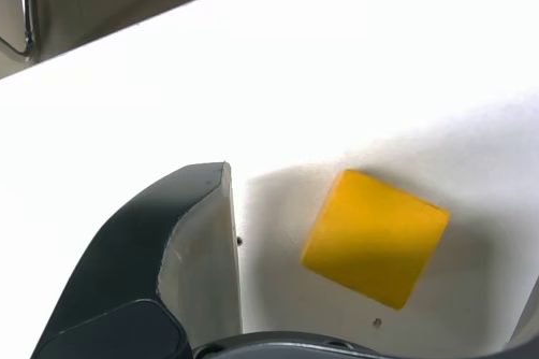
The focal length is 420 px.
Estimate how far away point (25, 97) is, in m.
0.218
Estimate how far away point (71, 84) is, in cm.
21.3
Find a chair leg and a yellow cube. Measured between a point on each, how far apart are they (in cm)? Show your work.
Chair leg: at (27, 20), depth ≈ 98.4 cm
Yellow cube: at (375, 239), depth ≈ 16.2 cm
Offset across the image ≈ 69.5 cm
Depth offset = 98.4 − 16.2 = 82.2 cm
Total distance = √(offset across the image² + depth offset²) = √(69.5² + 82.2²) = 107.6 cm
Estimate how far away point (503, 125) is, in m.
0.176
